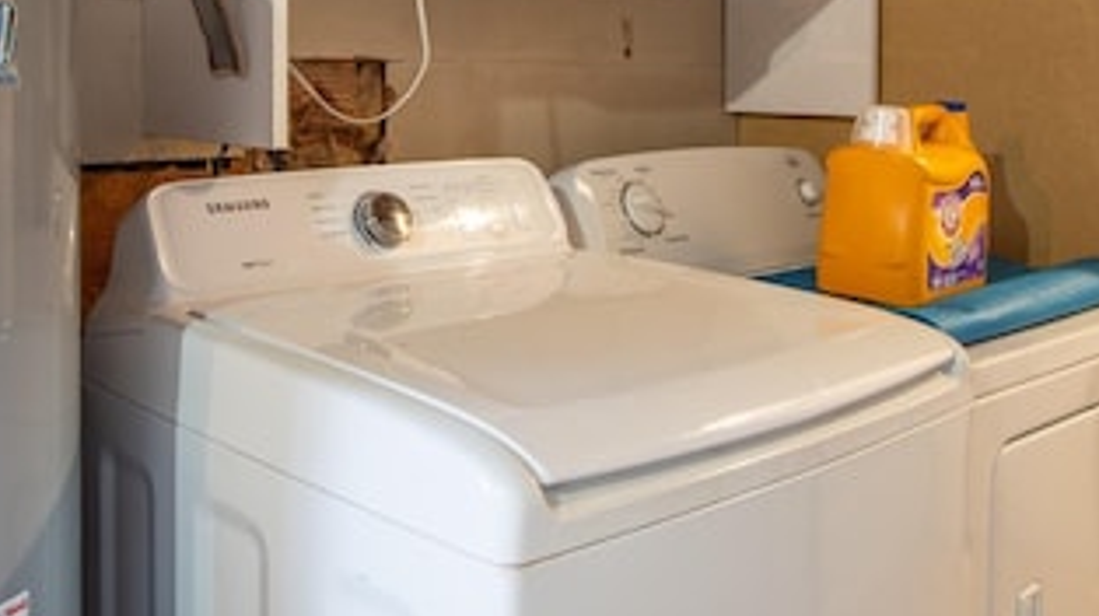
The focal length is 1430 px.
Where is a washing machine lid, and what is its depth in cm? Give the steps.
Pixel: (600, 358)
Edges: (194, 323), (950, 372)
Size in pixels = sqrt((950 - 194)^2 + (372 - 323)^2) = 758 px
Actual size: about 74.4 cm
Depth = focal length * actual size / size in pixels = 1430 * 74.4 / 758 = 140.4 cm
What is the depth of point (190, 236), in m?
1.633
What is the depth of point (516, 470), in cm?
115.5
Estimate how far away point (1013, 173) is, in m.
2.313
